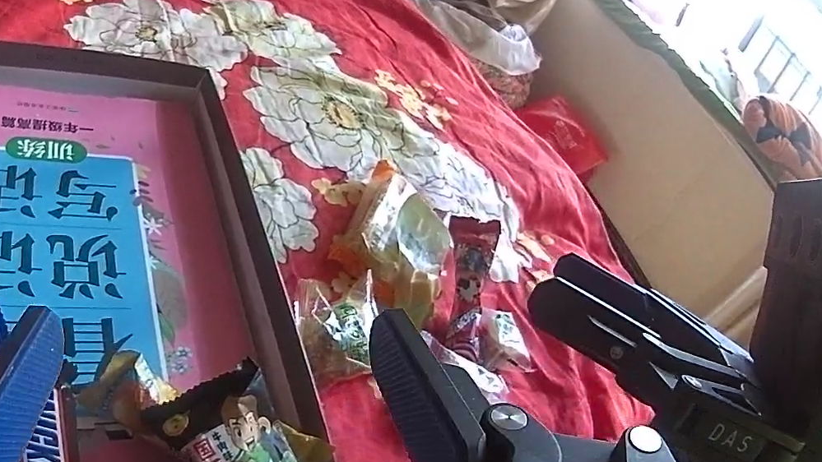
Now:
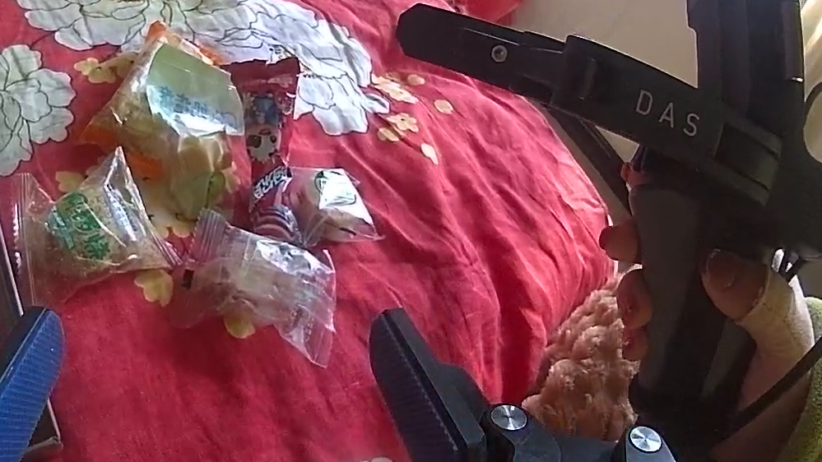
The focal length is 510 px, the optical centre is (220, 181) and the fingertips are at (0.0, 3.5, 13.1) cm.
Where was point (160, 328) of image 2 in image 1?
[383, 421]
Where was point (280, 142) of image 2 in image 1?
[481, 287]
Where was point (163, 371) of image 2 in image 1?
[386, 455]
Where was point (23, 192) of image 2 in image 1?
[301, 295]
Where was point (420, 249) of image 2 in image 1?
[553, 383]
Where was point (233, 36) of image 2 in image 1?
[433, 184]
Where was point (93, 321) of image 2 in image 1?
[338, 409]
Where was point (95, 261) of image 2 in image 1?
[359, 363]
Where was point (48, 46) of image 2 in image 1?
[287, 157]
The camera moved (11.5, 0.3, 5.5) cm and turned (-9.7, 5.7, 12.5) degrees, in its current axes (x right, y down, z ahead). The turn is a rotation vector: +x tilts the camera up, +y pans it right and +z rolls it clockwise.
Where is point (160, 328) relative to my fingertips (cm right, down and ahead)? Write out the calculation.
In image 1: (383, 421)
Lens distortion: too large to triangulate
Depth ≈ 22.4 cm
Right of the camera ≈ -2.7 cm
Down from the camera ≈ 6.7 cm
Offset = (right, down, depth) − fingertips = (-2.7, 6.7, 22.4) − (0.0, 3.5, 13.1) = (-2.7, 3.2, 9.3) cm
Between the fingers? no
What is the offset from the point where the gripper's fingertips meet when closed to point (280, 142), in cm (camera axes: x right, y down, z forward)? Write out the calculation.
In image 1: (481, 287)
Lens distortion: too large to triangulate
Depth ≈ 26.1 cm
Right of the camera = (x − centre x) × depth / focal length = (280 − 220) × 26.1 / 510 = 3.1 cm
Down from the camera = (y − centre y) × depth / focal length = (142 − 181) × 26.1 / 510 = -2.0 cm
Offset = (right, down, depth) − fingertips = (3.1, -2.0, 26.1) − (0.0, 3.5, 13.1) = (3.1, -5.5, 13.0) cm
Between the fingers? no
